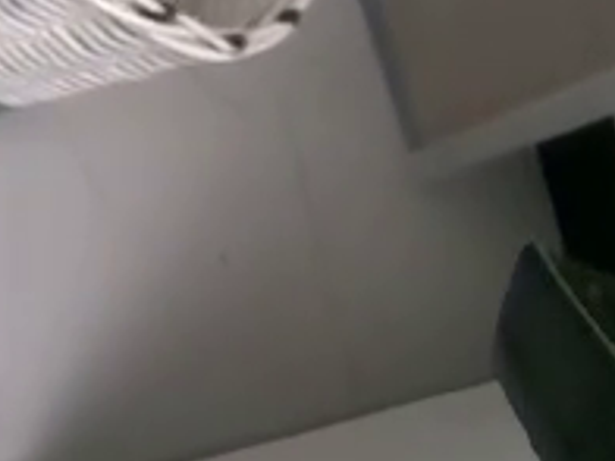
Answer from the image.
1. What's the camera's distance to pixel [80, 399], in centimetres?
around 80.6 centimetres
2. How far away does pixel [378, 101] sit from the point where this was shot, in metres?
around 1.135 metres
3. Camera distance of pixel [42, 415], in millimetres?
around 778 millimetres
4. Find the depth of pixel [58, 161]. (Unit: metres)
around 0.838 metres
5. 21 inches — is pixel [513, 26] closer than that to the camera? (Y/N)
N
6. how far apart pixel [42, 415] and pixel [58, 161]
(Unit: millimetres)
around 214 millimetres
